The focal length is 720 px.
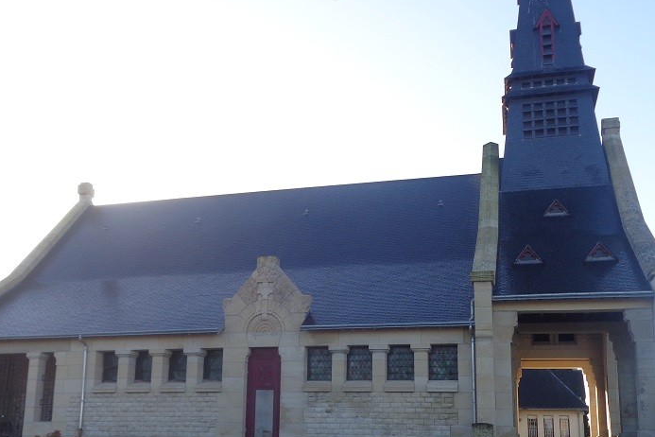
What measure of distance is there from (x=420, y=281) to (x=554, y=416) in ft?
75.7

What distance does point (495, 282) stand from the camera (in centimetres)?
2080

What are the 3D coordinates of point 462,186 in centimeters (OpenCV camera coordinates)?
(517, -119, 2776)

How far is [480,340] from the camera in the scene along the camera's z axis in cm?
1969

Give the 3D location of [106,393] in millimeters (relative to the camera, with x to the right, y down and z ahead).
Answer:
(-7285, 5776, 23299)

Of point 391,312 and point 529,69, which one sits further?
point 529,69

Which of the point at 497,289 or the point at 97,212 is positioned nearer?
the point at 497,289

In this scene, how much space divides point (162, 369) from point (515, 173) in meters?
14.3

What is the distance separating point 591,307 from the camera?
65.1ft

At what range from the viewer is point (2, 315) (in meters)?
26.4

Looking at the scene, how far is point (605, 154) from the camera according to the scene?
85.8 ft

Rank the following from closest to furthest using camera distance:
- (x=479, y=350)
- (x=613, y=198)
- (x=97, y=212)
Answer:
1. (x=479, y=350)
2. (x=613, y=198)
3. (x=97, y=212)

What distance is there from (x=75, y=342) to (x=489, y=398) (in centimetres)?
1369

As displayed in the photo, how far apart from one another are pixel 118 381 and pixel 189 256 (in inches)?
250

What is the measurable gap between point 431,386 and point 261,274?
6334 millimetres

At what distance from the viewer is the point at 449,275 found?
23.3m

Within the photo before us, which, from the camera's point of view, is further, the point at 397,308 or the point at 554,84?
the point at 554,84

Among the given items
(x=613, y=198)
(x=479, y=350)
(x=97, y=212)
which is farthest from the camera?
(x=97, y=212)

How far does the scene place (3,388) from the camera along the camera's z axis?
26.5 m

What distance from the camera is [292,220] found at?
1126 inches

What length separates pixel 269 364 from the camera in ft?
73.3

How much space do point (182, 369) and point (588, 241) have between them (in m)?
13.6

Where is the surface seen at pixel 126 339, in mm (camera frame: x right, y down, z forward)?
(-6641, 3978, 23440)
